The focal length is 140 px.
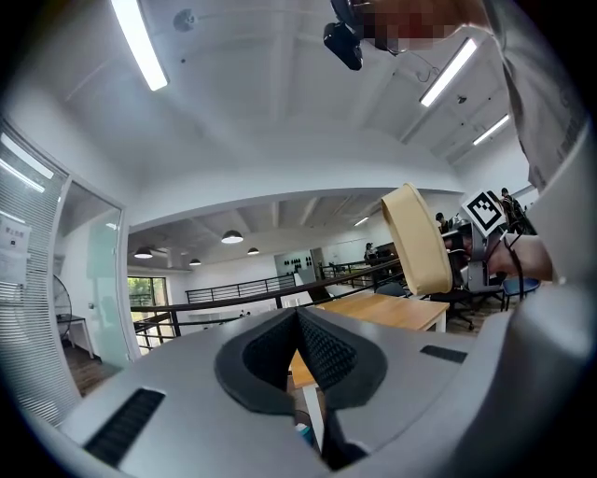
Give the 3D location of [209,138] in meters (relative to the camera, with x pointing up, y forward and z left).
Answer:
(1.671, 1.818, 1.434)

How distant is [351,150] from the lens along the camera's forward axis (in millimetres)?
2128

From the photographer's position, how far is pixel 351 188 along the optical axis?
1.904 m

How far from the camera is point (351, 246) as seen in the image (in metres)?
7.503

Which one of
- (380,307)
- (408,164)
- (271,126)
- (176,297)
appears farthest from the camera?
(176,297)

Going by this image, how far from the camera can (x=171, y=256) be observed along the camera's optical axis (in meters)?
3.871

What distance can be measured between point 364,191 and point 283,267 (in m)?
6.450

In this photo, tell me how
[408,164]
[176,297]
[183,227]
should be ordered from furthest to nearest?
[176,297]
[183,227]
[408,164]

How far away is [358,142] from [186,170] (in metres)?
3.000

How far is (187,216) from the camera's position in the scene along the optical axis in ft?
5.329

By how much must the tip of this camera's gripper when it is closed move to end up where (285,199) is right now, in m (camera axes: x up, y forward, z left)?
(0.596, 1.752, 0.144)

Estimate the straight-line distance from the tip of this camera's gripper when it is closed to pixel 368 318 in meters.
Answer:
0.999

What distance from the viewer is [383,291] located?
134.1 centimetres

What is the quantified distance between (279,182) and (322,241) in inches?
241.71

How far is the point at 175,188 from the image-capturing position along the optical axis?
1588 millimetres

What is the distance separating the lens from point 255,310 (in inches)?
244.77

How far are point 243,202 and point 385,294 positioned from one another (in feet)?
6.571

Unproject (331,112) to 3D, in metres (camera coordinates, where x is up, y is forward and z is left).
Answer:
(2.413, 2.092, -0.678)

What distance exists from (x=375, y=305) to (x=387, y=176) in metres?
2.207

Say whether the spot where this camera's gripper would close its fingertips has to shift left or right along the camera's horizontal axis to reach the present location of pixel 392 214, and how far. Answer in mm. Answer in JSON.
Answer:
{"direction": "right", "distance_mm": 123}

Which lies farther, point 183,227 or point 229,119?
point 183,227

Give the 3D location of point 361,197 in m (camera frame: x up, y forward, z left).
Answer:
(1.746, 5.425, -2.734)

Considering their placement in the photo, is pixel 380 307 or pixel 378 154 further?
pixel 378 154

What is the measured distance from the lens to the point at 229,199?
1.623 m

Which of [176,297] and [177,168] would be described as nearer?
[177,168]

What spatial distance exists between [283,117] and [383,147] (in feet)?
6.850

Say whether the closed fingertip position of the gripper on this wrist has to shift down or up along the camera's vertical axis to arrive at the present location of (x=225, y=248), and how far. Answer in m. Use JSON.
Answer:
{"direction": "down", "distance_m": 0.433}
